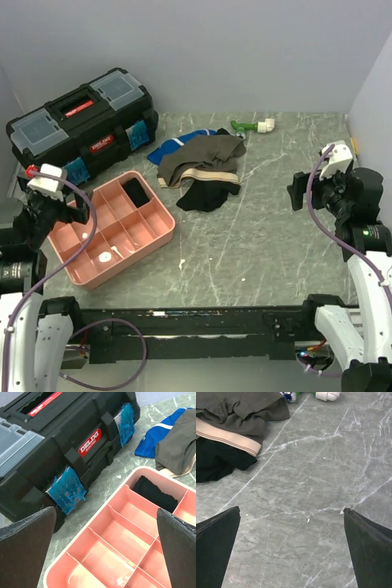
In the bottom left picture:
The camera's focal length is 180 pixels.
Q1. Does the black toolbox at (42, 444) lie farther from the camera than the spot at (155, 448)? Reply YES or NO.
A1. NO

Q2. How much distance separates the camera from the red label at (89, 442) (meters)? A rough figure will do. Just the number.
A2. 0.37

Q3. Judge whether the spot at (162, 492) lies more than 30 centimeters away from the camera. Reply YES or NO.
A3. YES

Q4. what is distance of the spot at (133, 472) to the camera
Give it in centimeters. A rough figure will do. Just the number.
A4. 38

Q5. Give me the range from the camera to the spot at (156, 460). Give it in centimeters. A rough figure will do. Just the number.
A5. 46

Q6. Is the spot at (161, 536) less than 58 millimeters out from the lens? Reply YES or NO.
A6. NO

